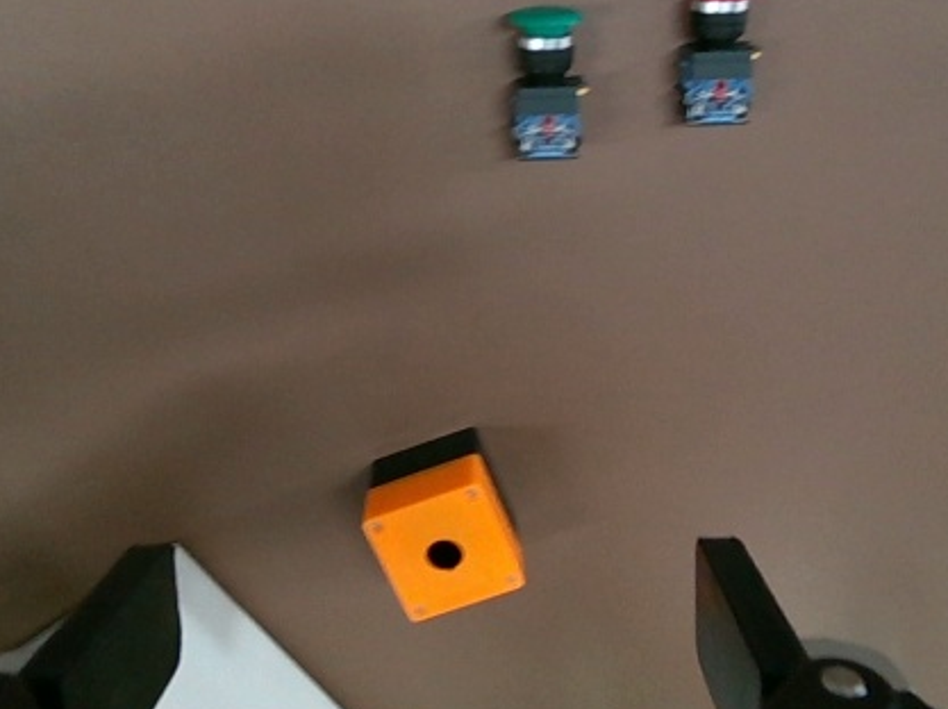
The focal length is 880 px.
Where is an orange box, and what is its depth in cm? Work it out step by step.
Location: (437, 521)
Opposite edges: (410, 448), (466, 604)
Span in pixels = √((466 − 410)² + (604 − 448)²) = 166 px
Real span ≈ 9.8 cm
Depth = focal length × real span / span in pixels = 880 × 9.8 / 166 = 52.0 cm
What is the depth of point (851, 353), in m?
0.551
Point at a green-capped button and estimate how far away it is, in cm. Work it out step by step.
Location: (544, 21)
Opposite edges: (508, 21), (580, 21)
Span in pixels = 580 − 508 = 72 px
Real span ≈ 3.7 cm
Depth = focal length × real span / span in pixels = 880 × 3.7 / 72 = 45.2 cm
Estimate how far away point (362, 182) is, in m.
0.503
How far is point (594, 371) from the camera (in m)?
0.548
